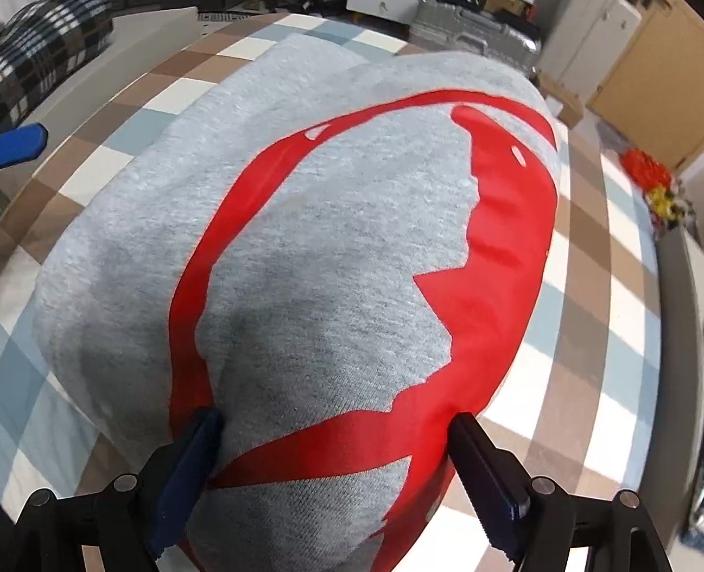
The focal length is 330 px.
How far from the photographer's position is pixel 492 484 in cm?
7.1

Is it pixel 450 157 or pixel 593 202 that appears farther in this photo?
pixel 593 202

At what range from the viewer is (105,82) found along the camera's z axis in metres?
0.25

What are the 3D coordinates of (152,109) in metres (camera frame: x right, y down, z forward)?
(-0.197, -0.187, 0.262)

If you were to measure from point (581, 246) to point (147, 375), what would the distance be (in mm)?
357

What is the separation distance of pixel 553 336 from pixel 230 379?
0.23m

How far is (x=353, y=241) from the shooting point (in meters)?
0.12

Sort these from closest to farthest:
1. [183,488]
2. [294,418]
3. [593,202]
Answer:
[183,488] < [294,418] < [593,202]

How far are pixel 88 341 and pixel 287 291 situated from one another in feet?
0.43

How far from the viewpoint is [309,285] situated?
11.3cm

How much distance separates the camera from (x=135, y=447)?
137mm

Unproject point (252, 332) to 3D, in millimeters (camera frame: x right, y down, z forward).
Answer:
(-35, 16, 114)

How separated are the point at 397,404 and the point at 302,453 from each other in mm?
32

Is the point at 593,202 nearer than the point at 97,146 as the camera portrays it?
No

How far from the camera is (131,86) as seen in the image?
28.2 centimetres

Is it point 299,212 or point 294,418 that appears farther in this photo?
point 299,212

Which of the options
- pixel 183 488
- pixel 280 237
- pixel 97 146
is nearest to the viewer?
pixel 183 488

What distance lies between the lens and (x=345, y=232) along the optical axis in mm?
123

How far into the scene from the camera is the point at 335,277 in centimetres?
11.3

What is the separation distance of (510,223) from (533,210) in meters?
0.03

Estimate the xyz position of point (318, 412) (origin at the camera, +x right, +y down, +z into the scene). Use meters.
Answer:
(-0.010, 0.037, 0.093)

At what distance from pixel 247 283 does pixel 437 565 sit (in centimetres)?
18.8

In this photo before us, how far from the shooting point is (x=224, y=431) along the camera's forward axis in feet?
0.34
